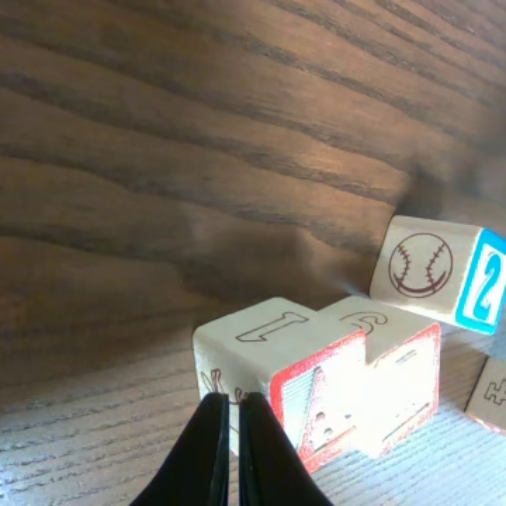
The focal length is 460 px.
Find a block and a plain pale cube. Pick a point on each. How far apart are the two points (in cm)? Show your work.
Block: pixel (442, 279), depth ~ 13.6 cm
Plain pale cube: pixel (398, 408), depth ~ 12.0 cm
Gap in the image plane ~ 3.8 cm
Depth gap = 13.6 - 12.0 = 1.6 cm
Distance = sqrt(gap in the image plane**2 + depth gap**2) = sqrt(3.8**2 + 1.6**2) = 4.1 cm
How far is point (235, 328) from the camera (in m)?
0.11
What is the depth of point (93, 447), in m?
0.10
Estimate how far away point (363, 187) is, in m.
0.14
